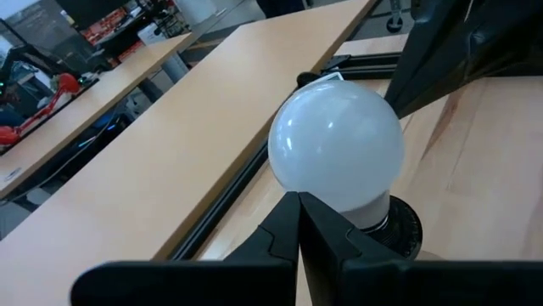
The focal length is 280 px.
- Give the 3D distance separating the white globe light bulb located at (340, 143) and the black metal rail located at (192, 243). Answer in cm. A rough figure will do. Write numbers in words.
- forty-six centimetres
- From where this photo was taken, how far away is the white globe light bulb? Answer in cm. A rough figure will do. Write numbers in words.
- twelve centimetres
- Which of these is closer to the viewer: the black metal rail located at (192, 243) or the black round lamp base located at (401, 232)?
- the black round lamp base
